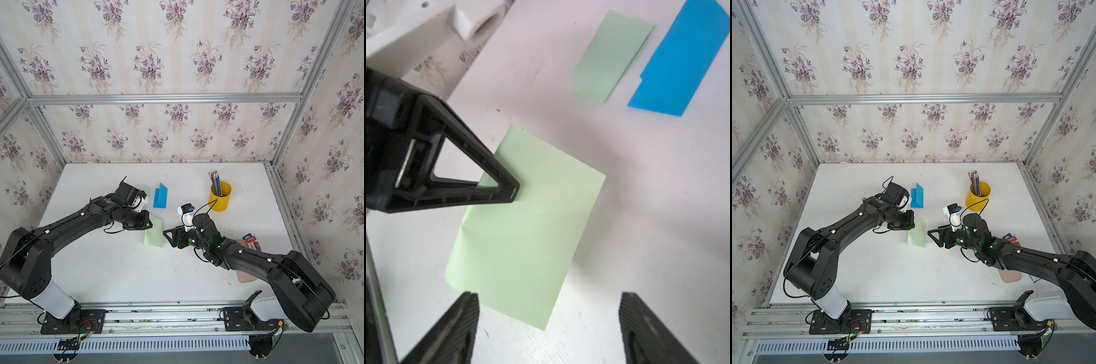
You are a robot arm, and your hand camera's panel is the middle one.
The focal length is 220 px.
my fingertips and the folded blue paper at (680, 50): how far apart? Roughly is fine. 25 centimetres
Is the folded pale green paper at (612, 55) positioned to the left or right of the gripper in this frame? Right
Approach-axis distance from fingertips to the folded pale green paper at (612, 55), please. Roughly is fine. 27 centimetres
